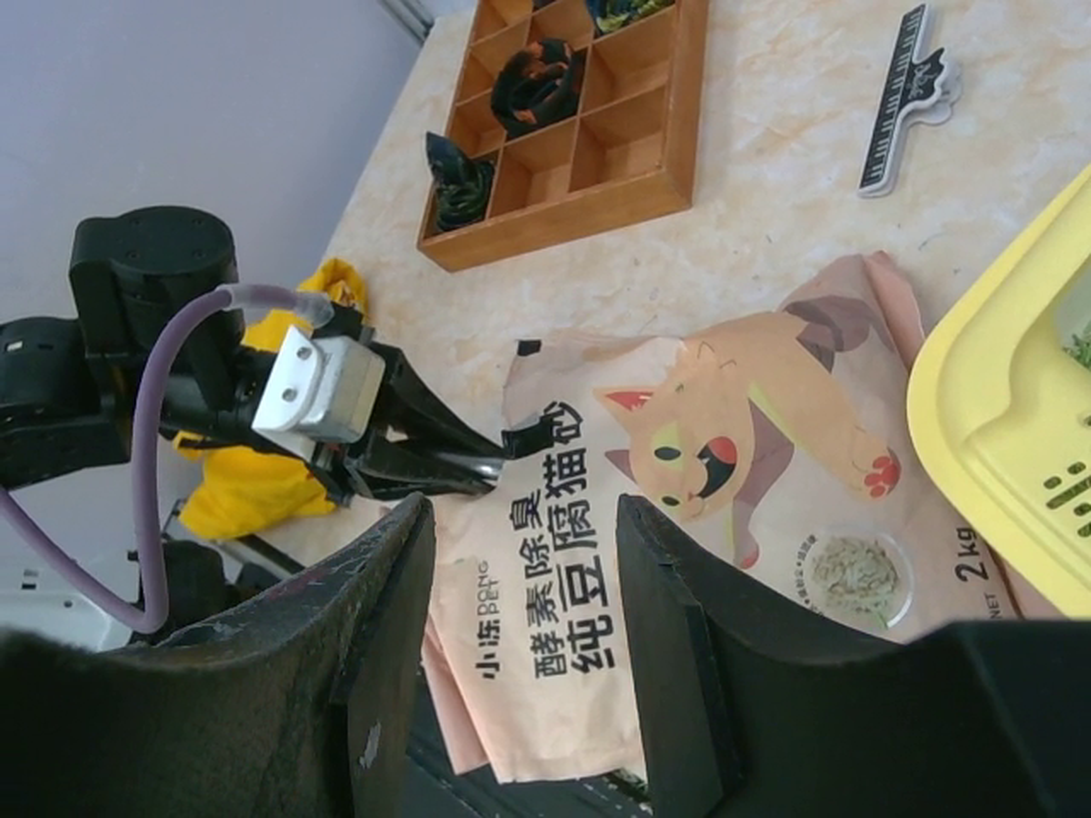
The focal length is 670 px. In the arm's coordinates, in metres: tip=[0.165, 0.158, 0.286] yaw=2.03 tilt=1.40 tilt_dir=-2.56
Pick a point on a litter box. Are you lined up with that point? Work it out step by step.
Litter box: pixel (998, 392)
Where the gripper would land, going straight down: (831, 656)
Offset right in the image ≈ 0.104 m
Offset up in the image ≈ 0.079 m
Image right, in the arm's axes = (cos(yaw), sin(yaw)) = (cos(2.03), sin(2.03)) = (-0.443, 0.896)
Image up, in the arm's axes = (-sin(yaw), cos(yaw)) = (-0.896, -0.443)
Move = offset right * image right + offset up * image up = 0.104 * (-0.443, 0.896) + 0.079 * (-0.896, -0.443) = (-0.117, 0.058) m
New position = tip + move = (0.165, 0.158) + (-0.117, 0.058) = (0.048, 0.216) m
Distance to move = sqrt((-0.117)^2 + 0.058^2) = 0.131 m
Lined up (within 0.02 m)? 0.131 >= 0.02, so no
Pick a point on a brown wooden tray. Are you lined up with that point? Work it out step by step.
Brown wooden tray: pixel (597, 195)
Where the gripper would land, going straight down: (831, 656)
Offset right in the image ≈ -0.095 m
Offset up in the image ≈ 0.344 m
Image right, in the arm's axes = (cos(yaw), sin(yaw)) = (cos(2.03), sin(2.03)) = (-0.443, 0.896)
Image up, in the arm's axes = (-sin(yaw), cos(yaw)) = (-0.896, -0.443)
Move = offset right * image right + offset up * image up = -0.095 * (-0.443, 0.896) + 0.344 * (-0.896, -0.443) = (-0.266, -0.238) m
New position = tip + move = (0.165, 0.158) + (-0.266, -0.238) = (-0.101, -0.080) m
Distance to move = sqrt((-0.266)^2 + (-0.238)^2) = 0.357 m
Lined up (within 0.02 m)? 0.357 >= 0.02, so no
